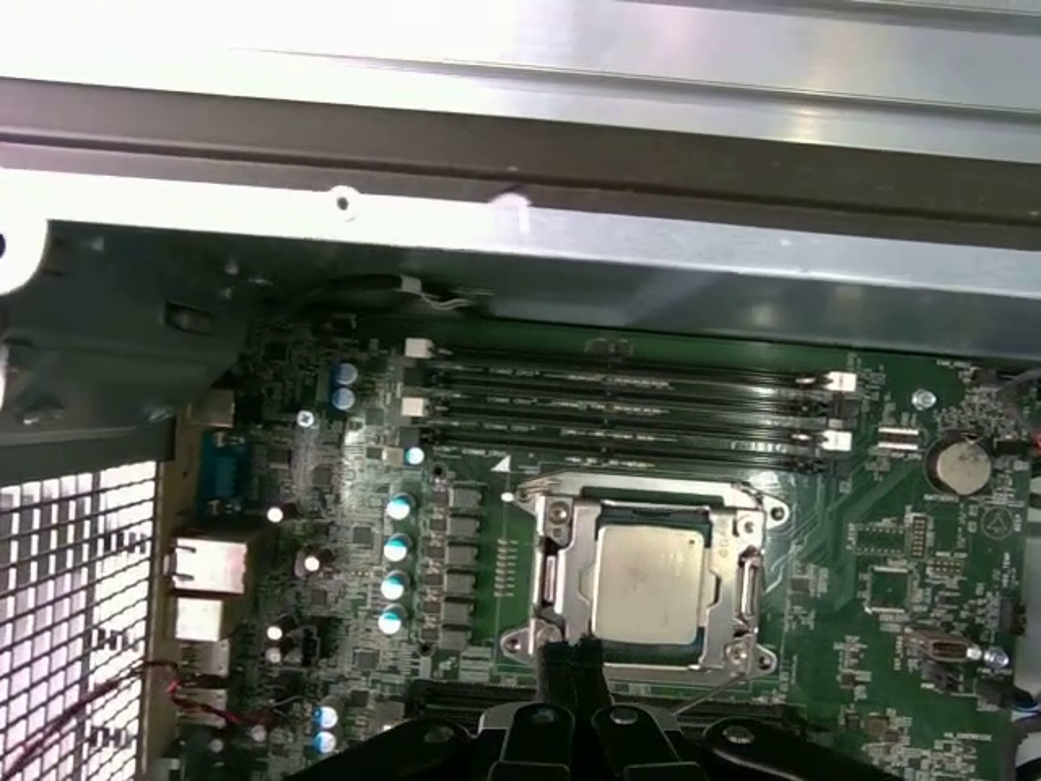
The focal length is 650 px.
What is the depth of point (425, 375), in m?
0.22
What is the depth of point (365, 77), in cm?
26.4
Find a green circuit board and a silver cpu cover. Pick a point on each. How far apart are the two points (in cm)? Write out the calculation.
Green circuit board: at (884, 554), depth ≈ 23.9 cm
Silver cpu cover: at (667, 581), depth ≈ 23.0 cm
Difference across the image ≈ 8.4 cm
Depth difference = 23.9 - 23.0 = 0.9 cm
Distance = sqrt(difference across the image^2 + depth difference^2) = sqrt(8.4^2 + 0.9^2) = 8.4 cm
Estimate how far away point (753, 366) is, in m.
0.24
